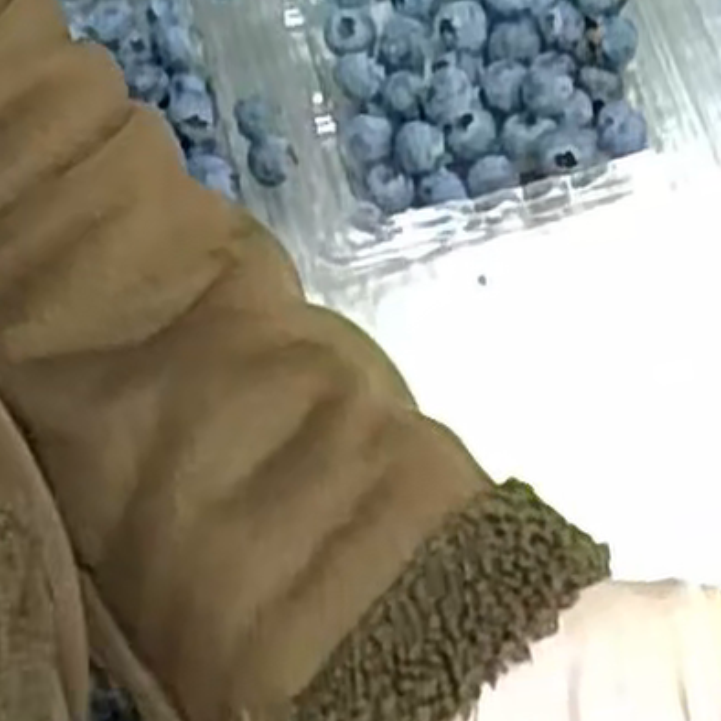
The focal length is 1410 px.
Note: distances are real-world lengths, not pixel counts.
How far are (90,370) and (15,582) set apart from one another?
78 mm

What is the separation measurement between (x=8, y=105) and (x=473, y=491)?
13.3 centimetres

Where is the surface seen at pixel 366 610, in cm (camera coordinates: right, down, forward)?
(0.2, 4.5, 26.7)

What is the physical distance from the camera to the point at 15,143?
0.311 meters

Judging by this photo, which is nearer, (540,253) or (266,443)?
(266,443)

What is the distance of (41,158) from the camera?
310mm

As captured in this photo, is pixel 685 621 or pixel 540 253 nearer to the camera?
pixel 685 621

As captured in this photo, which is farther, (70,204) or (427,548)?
(70,204)

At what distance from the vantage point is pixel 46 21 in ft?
1.075

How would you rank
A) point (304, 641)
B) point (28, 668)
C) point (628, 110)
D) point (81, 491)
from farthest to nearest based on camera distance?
point (628, 110)
point (81, 491)
point (304, 641)
point (28, 668)

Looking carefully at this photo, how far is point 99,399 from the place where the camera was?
28.9cm

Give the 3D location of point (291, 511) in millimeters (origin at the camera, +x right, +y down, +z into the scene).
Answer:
(-13, 28, 276)

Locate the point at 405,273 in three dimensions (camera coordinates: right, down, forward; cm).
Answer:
(1.5, -2.8, 45.8)

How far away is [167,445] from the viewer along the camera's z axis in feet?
0.930

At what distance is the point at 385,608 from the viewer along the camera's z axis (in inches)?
10.46

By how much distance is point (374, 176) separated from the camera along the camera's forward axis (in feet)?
1.411

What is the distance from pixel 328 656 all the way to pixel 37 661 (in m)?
0.059

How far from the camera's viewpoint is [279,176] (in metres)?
0.427

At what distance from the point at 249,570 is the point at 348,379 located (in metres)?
0.044

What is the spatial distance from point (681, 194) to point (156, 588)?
0.225m

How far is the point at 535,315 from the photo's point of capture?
47.0cm

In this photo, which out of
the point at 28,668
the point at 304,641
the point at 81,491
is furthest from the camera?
the point at 81,491

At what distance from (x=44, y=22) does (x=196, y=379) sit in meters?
0.100
